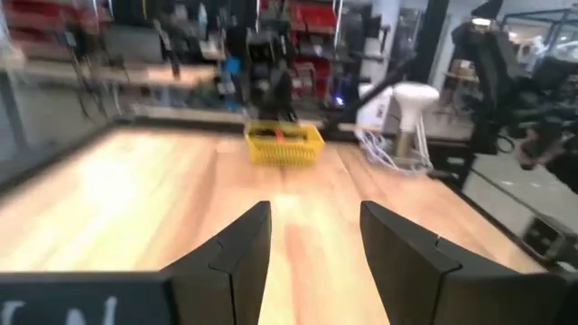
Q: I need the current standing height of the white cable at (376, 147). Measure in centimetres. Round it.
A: 4
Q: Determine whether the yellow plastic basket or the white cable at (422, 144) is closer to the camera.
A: yellow plastic basket
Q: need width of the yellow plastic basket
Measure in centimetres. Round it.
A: 15
